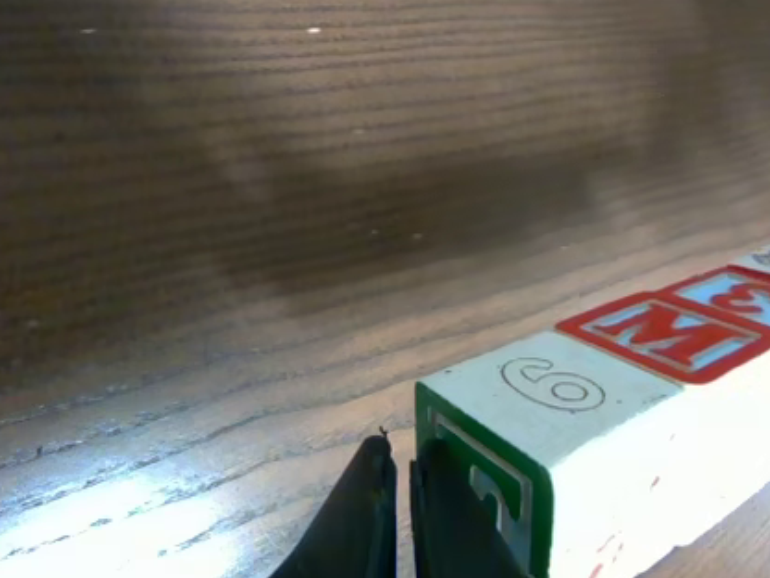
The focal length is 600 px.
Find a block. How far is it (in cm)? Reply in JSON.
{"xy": [620, 423], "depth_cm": 8.2}
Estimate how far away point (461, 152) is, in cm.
17.5
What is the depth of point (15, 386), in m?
0.114
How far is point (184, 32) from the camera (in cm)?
13.0
